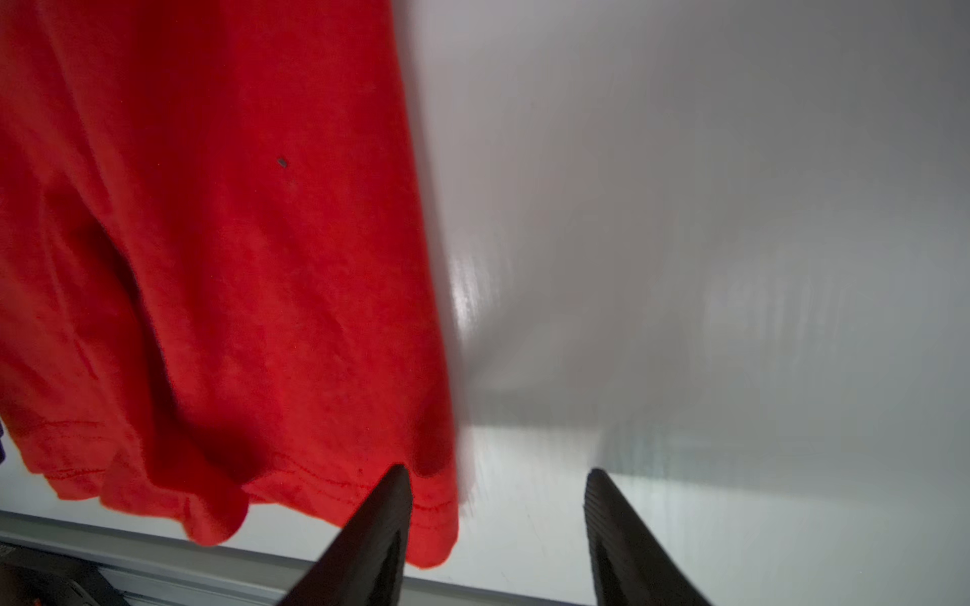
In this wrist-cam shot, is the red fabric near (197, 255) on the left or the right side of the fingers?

left

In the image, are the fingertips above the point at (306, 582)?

yes

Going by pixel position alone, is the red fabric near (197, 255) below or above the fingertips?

above

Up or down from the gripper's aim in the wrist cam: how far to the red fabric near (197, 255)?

up by 2.1 inches

